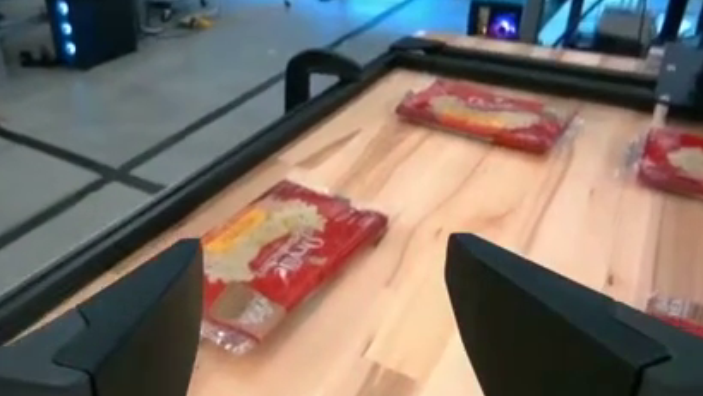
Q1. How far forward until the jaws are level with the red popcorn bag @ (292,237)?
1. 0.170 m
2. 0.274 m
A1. 2

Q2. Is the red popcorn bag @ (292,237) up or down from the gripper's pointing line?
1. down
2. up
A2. 1

